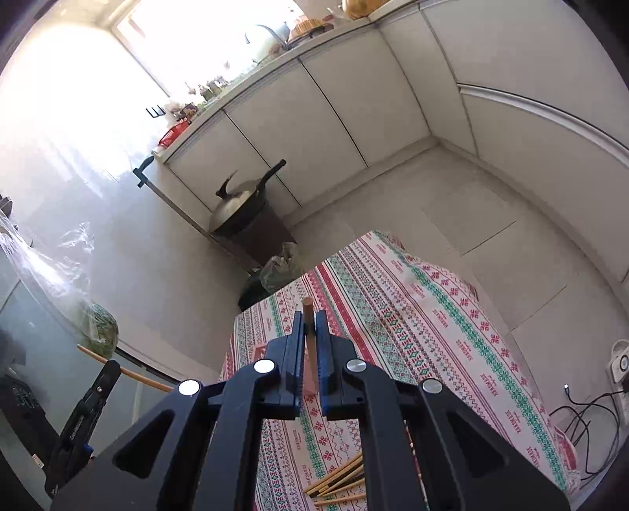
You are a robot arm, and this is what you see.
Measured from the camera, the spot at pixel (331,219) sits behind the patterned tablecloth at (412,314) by 824 millimetres.
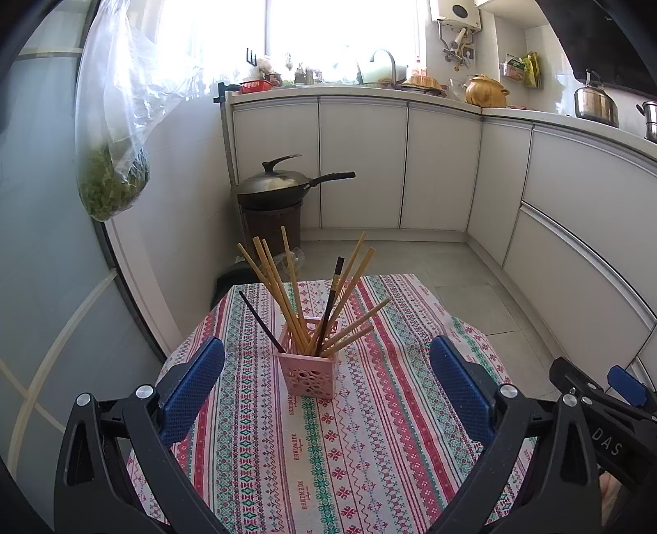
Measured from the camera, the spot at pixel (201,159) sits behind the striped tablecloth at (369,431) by 473 millimetres.
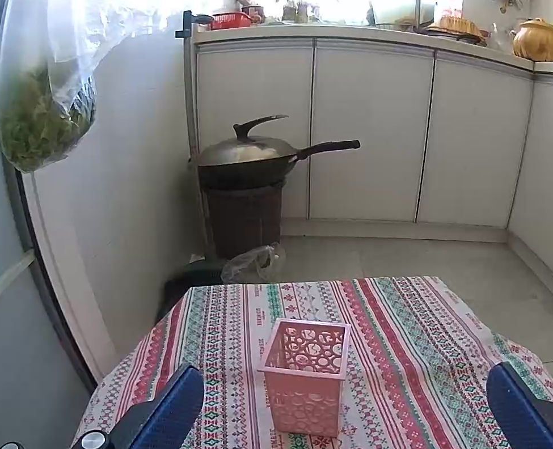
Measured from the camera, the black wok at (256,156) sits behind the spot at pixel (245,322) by 433 millimetres.
